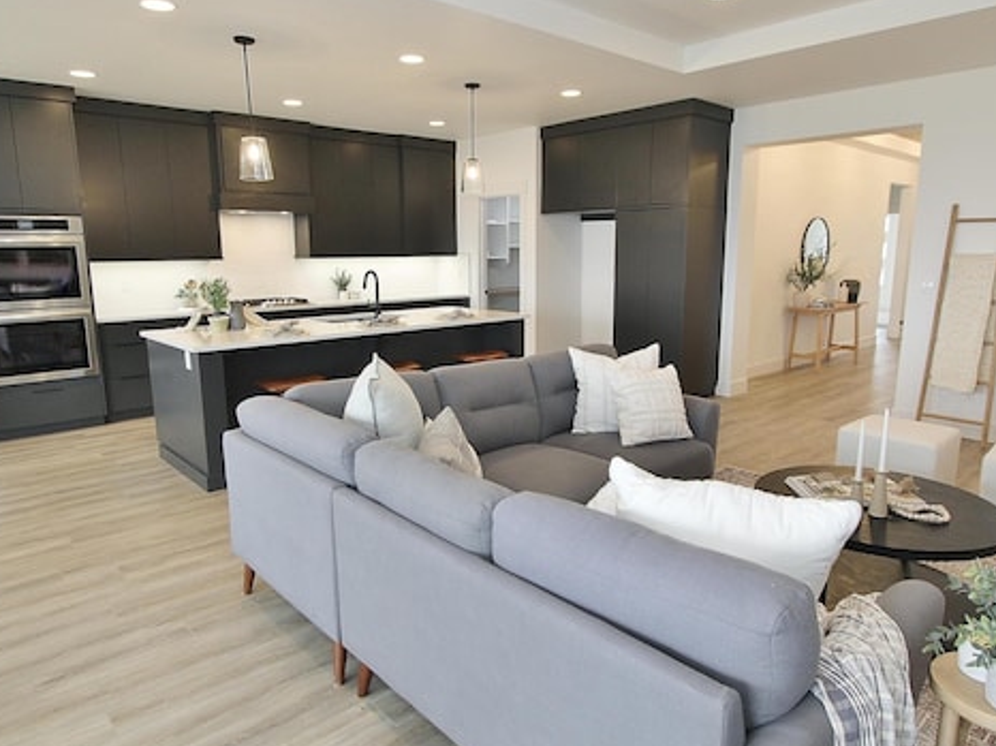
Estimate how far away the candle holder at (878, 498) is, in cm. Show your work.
Opposite edges: (878, 471), (878, 518)
Physical size: about 17.8 cm
Size in pixels = 518 - 471 = 47 px
Focal length: about 660 px
Distance from the camera = focal length * physical size / size in pixels = 660 * 17.8 / 47 = 250.0 cm
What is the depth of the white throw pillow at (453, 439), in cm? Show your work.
Opposite edges: (443, 407), (482, 478)
Physical size: about 30.5 cm
Size in pixels = sqrt((482 - 443)^2 + (478 - 407)^2) = 81 px
Distance from the camera = focal length * physical size / size in pixels = 660 * 30.5 / 81 = 248.5 cm
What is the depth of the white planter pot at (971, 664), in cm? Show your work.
Opposite edges: (963, 641), (979, 683)
Physical size: about 8.6 cm
Size in pixels = sqrt((979 - 963)^2 + (683 - 641)^2) = 45 px
Distance from the camera = focal length * physical size / size in pixels = 660 * 8.6 / 45 = 126.1 cm
